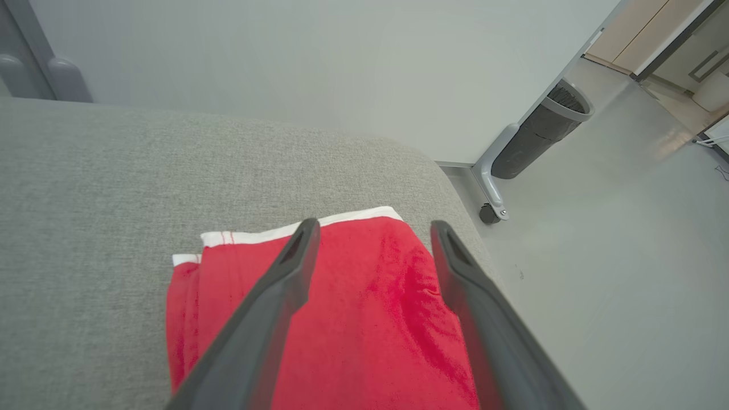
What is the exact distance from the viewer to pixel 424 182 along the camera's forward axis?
32.4 cm

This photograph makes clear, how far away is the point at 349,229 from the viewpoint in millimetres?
184

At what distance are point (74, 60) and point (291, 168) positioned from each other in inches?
18.31

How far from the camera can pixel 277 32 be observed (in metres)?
0.453

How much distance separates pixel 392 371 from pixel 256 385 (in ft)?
0.347

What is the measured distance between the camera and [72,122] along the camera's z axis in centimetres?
20.8

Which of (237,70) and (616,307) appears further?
(616,307)

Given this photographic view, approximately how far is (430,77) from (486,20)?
13.7 centimetres

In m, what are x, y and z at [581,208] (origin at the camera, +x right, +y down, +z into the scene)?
(0.790, 0.016, 1.004)

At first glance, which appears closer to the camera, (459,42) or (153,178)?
(153,178)

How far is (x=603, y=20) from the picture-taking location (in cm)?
55.4

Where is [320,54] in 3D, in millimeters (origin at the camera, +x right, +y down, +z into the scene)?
(-77, -268, 498)

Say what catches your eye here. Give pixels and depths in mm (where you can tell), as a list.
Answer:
- dark waste bin [537, 134]: 836 mm
- garment [371, 318]: 155 mm
- caster leg [489, 211]

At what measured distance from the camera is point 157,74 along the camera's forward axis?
0.462 metres

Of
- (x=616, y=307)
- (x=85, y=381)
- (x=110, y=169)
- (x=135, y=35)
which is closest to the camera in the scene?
(x=85, y=381)

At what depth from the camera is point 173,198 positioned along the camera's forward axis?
195 mm

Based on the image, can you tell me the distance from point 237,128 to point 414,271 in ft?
0.682

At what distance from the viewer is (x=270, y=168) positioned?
0.245 meters
